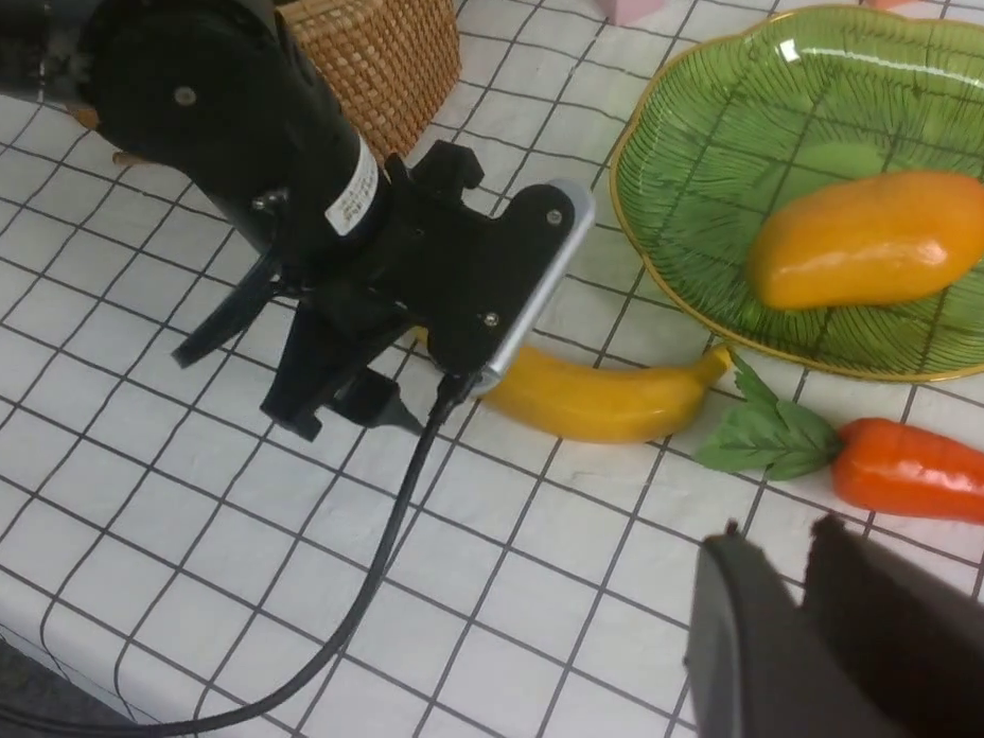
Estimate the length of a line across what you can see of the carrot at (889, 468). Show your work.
Physical size ≈ 4.0 cm
Endpoints: (874, 510), (905, 424)
Size in the image = √((905 - 874)² + (510 - 424)²) = 91 px
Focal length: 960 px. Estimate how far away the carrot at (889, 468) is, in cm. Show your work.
Distance from the camera = focal length × physical size / size in the image = 960 × 4.0 / 91 = 42.2 cm
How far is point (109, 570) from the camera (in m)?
0.489
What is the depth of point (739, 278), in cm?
51.9
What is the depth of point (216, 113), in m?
0.290
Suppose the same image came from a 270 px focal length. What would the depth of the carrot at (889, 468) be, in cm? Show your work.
Distance from the camera = focal length × physical size / size in the image = 270 × 4.0 / 91 = 11.9 cm
